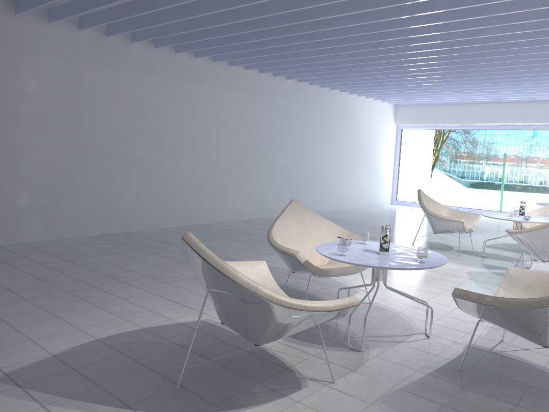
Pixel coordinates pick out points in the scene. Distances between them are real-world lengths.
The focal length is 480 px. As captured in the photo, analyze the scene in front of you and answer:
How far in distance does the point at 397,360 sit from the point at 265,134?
19.5 ft

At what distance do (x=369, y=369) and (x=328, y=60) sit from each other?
5.00 meters

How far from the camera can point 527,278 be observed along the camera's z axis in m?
3.00

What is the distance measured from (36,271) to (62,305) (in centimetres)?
104

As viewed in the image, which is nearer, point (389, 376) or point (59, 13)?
point (389, 376)

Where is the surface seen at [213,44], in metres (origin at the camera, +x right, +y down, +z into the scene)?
(-0.78, -2.08, 6.11)

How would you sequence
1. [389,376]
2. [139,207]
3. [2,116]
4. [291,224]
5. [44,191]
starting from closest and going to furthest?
[389,376]
[291,224]
[2,116]
[44,191]
[139,207]

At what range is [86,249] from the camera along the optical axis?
5.16 meters

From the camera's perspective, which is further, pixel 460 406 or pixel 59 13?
pixel 59 13

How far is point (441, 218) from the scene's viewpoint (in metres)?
5.80

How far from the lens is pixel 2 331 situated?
284 cm

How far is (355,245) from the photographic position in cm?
327

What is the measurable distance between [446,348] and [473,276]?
2.13 meters

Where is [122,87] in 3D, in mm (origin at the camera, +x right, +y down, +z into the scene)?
(-1941, -1516, 6070)

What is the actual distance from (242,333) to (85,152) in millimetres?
4274

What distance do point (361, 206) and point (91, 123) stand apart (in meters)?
6.71

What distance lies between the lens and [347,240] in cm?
321

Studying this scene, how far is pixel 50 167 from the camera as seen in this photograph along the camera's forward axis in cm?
549

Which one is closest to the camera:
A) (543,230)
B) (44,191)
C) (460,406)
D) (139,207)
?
(460,406)

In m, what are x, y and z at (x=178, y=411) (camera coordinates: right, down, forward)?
(-0.42, 0.89, 2.07)

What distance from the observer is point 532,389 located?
2.43m

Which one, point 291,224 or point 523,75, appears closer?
point 291,224

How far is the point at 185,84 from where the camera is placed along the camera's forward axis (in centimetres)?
681
